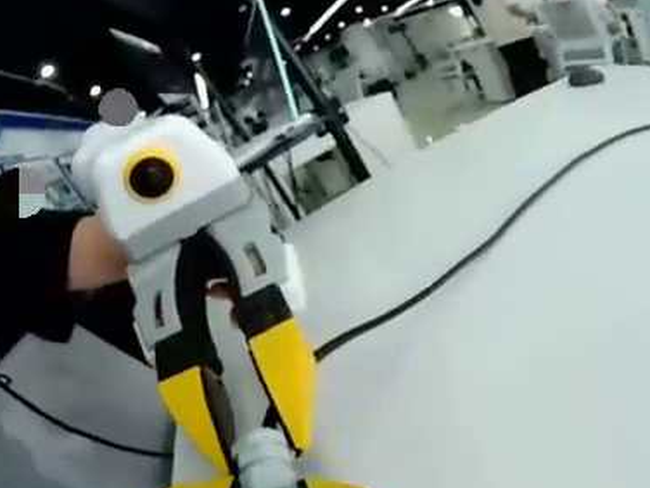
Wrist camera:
Question: Is it the case that the point at (x=400, y=263) is closer to the camera than the point at (x=315, y=30)? Write 1 for yes and 0 for no.
Answer: 1

Question: From the camera's point of view, is the point at (x=566, y=262) more than 40 centimetres away? Write 1 for yes and 0 for no.
Answer: 0

Question: Can you measure the point at (x=64, y=414) to the point at (x=400, y=263)? A rough figure will do. Spell it out.
Answer: thirty-four centimetres

Question: Farther one, the point at (x=355, y=2) or the point at (x=64, y=414)?
Answer: the point at (x=355, y=2)

Question: Range to the point at (x=490, y=281)? A rough figure will do. Spell it out.
Answer: twenty-seven centimetres

Question: For this image, determine the depth of the point at (x=535, y=173). A rough figure will do. Spell it out.
Answer: thirty-eight centimetres

